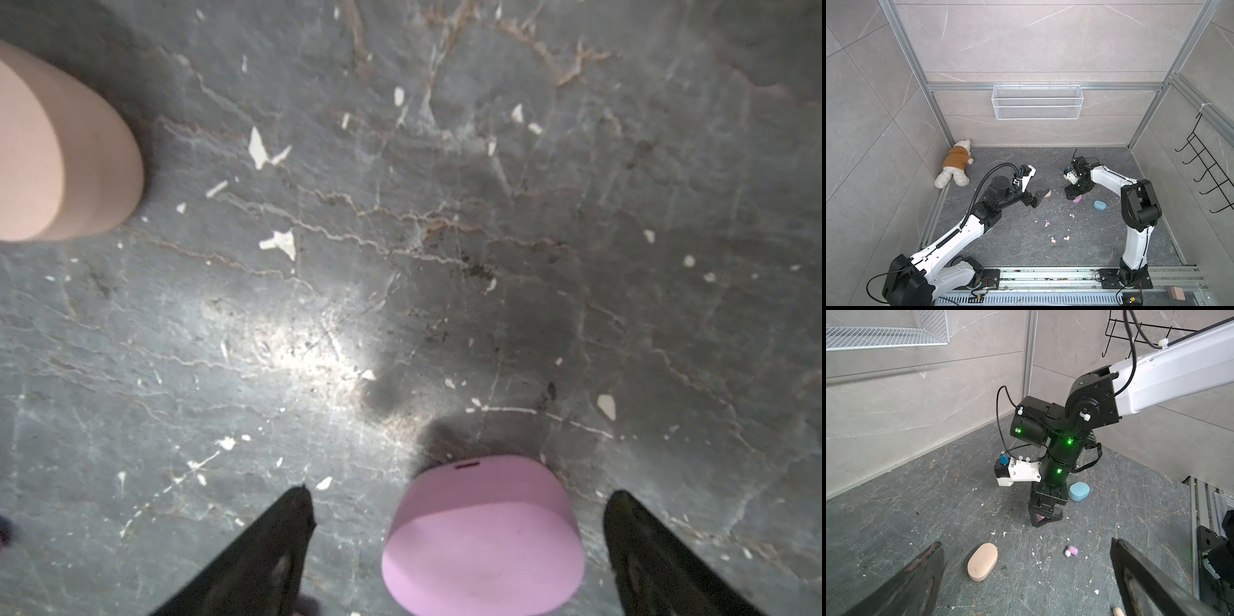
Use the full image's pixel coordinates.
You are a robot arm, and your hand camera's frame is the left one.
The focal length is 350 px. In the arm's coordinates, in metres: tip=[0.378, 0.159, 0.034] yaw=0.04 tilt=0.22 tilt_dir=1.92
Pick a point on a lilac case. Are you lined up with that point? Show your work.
Lilac case: at (484, 533)
Going straight down, the gripper lands at: (456, 505)
Error right in the picture ≈ 0.008 m
Error up in the picture ≈ -0.006 m
Picture right, in the arm's axes = (cos(yaw), sin(yaw)) = (cos(0.04), sin(0.04)) = (0.999, 0.040)
Picture up, in the arm's axes = (-sin(yaw), cos(yaw)) = (-0.040, 0.999)
Move = error right * picture right + error up * picture up = 0.008 * (0.999, 0.040) + (-0.006) * (-0.040, 0.999) = (0.008, -0.006) m
New position = tip + move = (0.378, 0.159) + (0.008, -0.006) = (0.386, 0.153) m
Length of the move = sqrt(0.008^2 + (-0.006)^2) = 0.010 m
Lined up (within 0.02 m)? 0.010 < 0.02, so yes
